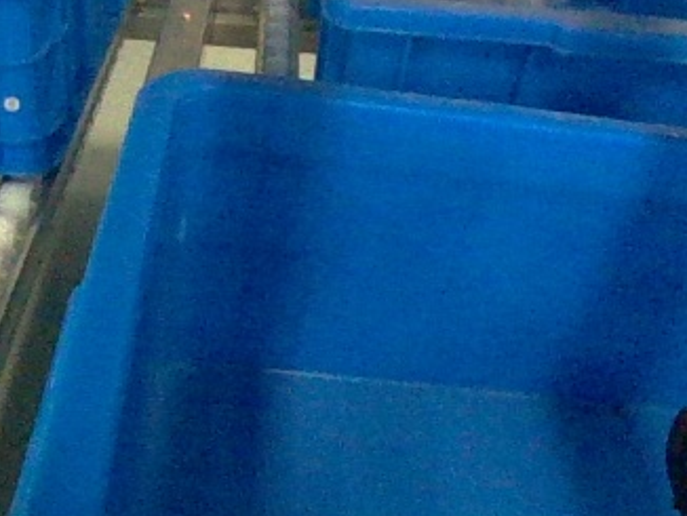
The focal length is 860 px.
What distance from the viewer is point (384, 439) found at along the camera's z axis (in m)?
0.419

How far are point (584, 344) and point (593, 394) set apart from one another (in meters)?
0.035

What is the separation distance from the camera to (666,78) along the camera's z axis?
1.566ft

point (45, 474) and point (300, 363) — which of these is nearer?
point (45, 474)

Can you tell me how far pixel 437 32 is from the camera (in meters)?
0.442

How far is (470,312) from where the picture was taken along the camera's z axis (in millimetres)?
419

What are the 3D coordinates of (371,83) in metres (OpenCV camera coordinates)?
(0.014, -0.095, 0.464)

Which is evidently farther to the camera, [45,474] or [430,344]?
[430,344]

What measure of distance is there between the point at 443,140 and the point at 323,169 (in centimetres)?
5.1

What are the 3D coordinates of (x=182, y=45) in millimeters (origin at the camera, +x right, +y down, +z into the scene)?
(-142, -188, 739)

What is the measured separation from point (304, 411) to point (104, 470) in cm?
23.1

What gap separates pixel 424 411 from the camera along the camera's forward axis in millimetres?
435

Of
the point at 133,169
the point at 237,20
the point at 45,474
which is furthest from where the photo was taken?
the point at 237,20

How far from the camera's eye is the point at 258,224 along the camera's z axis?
0.376 metres

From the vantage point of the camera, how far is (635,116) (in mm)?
491

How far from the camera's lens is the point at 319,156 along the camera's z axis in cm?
35.8

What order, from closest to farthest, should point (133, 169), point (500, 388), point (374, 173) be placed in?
point (133, 169), point (374, 173), point (500, 388)

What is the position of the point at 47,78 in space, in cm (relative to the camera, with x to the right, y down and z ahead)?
(-19.5, -11.9, 54.4)

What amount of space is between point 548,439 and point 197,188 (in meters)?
0.216

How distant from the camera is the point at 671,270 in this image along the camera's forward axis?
1.337 feet

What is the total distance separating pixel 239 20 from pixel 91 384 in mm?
676

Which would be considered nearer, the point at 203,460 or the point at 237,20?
the point at 203,460

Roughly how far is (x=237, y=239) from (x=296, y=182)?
39 millimetres
